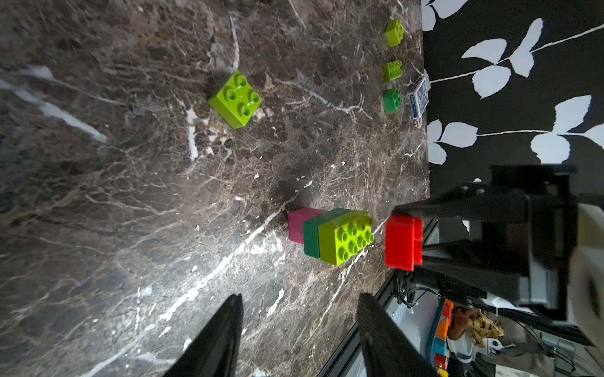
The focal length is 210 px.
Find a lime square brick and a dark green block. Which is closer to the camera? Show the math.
Lime square brick: pixel (236, 102), depth ≈ 17.8 cm
Dark green block: pixel (309, 225), depth ≈ 20.2 cm
Depths: 17.8 < 20.2
Closer to the camera: lime square brick
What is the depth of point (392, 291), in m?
0.47
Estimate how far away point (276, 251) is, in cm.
23.7
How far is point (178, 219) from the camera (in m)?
0.17
